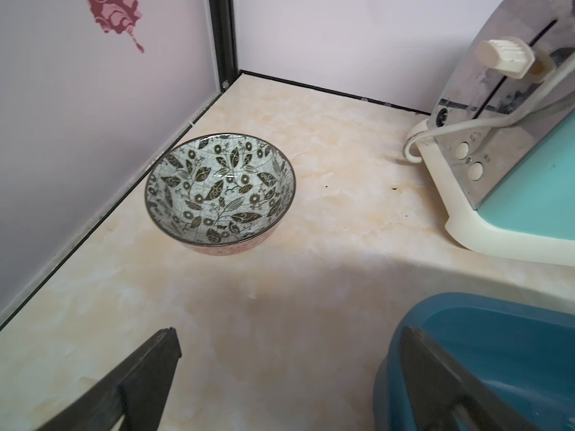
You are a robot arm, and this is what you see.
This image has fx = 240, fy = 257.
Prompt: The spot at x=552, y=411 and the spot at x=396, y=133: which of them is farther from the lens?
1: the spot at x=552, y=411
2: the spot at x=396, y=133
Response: 2

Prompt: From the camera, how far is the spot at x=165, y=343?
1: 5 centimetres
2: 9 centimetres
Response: 2

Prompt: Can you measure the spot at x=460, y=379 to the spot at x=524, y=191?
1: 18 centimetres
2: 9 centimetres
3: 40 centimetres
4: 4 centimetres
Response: 1

